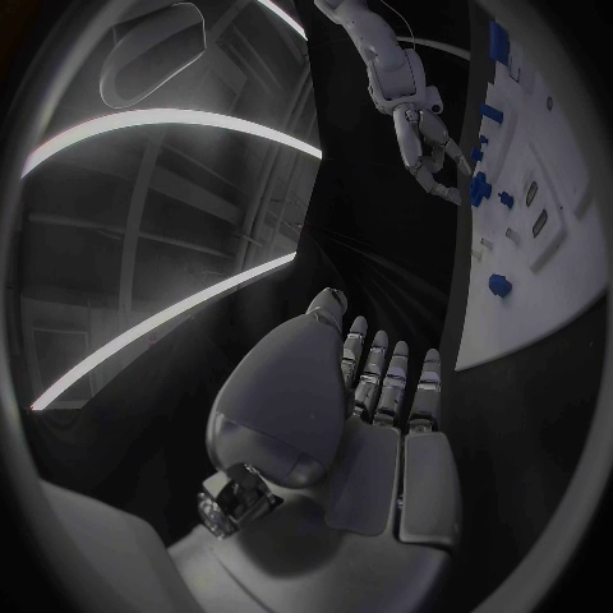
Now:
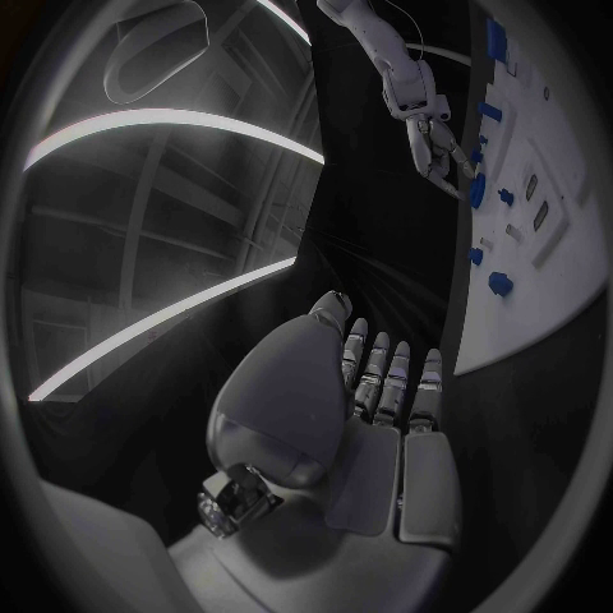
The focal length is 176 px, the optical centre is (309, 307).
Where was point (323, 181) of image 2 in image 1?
[322, 176]
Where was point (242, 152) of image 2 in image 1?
[239, 149]
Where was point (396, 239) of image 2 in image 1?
[395, 234]
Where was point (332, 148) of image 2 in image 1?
[330, 143]
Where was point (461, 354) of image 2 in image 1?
[461, 352]
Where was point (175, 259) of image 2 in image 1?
[174, 259]
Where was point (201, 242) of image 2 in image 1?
[199, 240]
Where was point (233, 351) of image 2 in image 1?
[235, 350]
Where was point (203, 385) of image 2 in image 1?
[207, 385]
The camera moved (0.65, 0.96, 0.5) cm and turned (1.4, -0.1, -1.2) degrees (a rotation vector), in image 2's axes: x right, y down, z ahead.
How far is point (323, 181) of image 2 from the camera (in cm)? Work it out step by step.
Match in image 1: (322, 176)
Lens distortion: too large to triangulate
Depth: about 142.5 cm
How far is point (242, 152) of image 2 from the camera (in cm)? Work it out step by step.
Match in image 1: (239, 149)
Lens distortion: too large to triangulate
Depth: about 190.7 cm
